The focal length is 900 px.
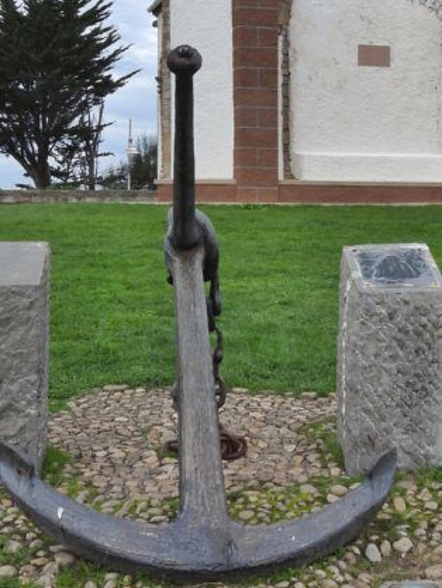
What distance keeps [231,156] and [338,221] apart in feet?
13.1

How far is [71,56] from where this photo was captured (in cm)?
2885

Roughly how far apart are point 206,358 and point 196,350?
0.05 meters

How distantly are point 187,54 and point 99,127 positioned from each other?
27.9 meters

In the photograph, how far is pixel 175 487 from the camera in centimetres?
438

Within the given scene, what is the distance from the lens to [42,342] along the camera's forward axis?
438 centimetres

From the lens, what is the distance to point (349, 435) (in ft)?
14.9

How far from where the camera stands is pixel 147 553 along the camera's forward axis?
122 inches

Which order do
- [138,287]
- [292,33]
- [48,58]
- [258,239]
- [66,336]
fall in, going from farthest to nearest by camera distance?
[48,58], [292,33], [258,239], [138,287], [66,336]

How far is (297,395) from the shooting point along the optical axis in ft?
19.4

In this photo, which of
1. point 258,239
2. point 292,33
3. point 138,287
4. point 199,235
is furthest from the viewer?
point 292,33

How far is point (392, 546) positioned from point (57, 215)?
12.0 m

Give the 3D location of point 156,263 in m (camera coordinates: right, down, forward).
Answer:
(-0.73, -0.37, 10.36)

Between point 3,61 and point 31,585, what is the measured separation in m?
27.2

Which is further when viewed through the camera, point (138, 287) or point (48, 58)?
point (48, 58)

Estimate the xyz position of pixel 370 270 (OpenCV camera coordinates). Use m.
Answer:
(0.74, -0.12, 4.45)

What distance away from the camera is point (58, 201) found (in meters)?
20.3

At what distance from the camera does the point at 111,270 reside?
32.7 feet

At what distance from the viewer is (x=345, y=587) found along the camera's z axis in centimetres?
359

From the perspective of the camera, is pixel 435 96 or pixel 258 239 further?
pixel 435 96

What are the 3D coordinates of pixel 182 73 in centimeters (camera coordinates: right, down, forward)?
(-14, -79, 316)

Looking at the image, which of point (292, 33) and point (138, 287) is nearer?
point (138, 287)

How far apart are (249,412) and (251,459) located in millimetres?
785
